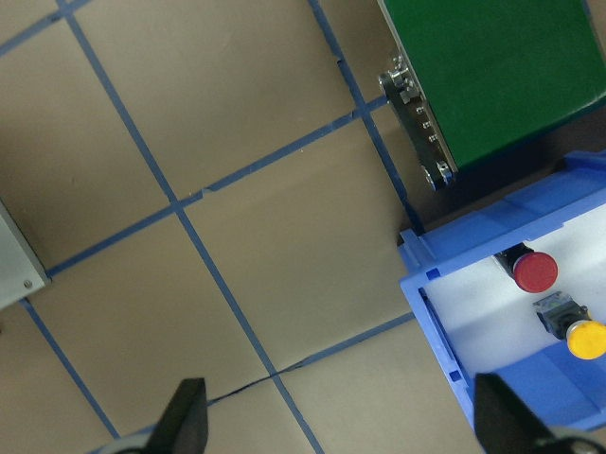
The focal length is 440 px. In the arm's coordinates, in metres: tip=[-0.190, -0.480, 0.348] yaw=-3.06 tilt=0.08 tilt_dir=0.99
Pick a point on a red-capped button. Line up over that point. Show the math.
Red-capped button: at (535, 269)
Spot straight below the gripper: (331, 224)
Offset right in the picture ≈ 0.182 m
Offset up in the picture ≈ -0.025 m
Picture right, in the arm's axes = (cos(yaw), sin(yaw)) = (cos(-3.06), sin(-3.06)) = (-0.997, -0.082)
Picture up, in the arm's axes = (-sin(yaw), cos(yaw)) = (0.082, -0.997)
Move = offset right × picture right + offset up × picture up = 0.182 × (-0.997, -0.082) + (-0.025) × (0.082, -0.997) = (-0.184, 0.010) m
Target = tip + move = (-0.190, -0.480) + (-0.184, 0.010) = (-0.374, -0.470) m
Length of the move = √((-0.184)² + 0.010²) = 0.184 m
Already lined up (within 0.02 m)? 0.184 ≥ 0.02, so no
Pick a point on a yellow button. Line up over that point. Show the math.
Yellow button: at (585, 336)
Spot straight below the gripper: (331, 224)
Offset right in the picture ≈ 0.233 m
Offset up in the picture ≈ -0.091 m
Picture right, in the arm's axes = (cos(yaw), sin(yaw)) = (cos(-3.06), sin(-3.06)) = (-0.997, -0.082)
Picture up, in the arm's axes = (-sin(yaw), cos(yaw)) = (0.082, -0.997)
Move = offset right × picture right + offset up × picture up = 0.233 × (-0.997, -0.082) + (-0.091) × (0.082, -0.997) = (-0.240, 0.072) m
Target = tip + move = (-0.190, -0.480) + (-0.240, 0.072) = (-0.430, -0.408) m
Length of the move = √((-0.240)² + 0.072²) = 0.251 m
Already lined up (within 0.02 m)? 0.251 ≥ 0.02, so no
